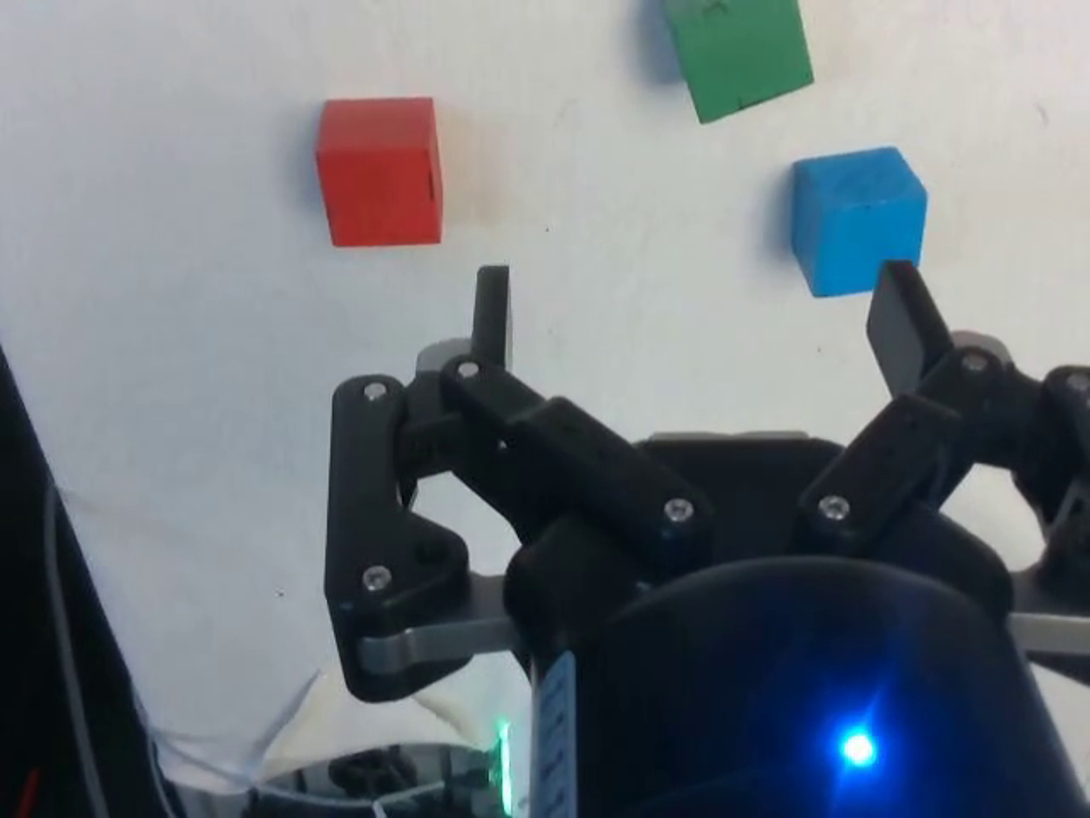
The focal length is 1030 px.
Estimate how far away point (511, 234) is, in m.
0.534
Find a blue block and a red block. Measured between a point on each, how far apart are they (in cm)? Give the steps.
Blue block: pixel (860, 203), depth ≈ 47.6 cm
Red block: pixel (380, 174), depth ≈ 45.4 cm
Gap in the image plane ≈ 21.6 cm
Depth gap = 47.6 - 45.4 = 2.2 cm
Total distance = sqrt(gap in the image plane^2 + depth gap^2) = sqrt(21.6^2 + 2.2^2) = 21.7 cm
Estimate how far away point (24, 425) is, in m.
0.608
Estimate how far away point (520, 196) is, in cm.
52.0
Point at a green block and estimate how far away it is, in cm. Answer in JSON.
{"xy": [743, 55], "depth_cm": 42.8}
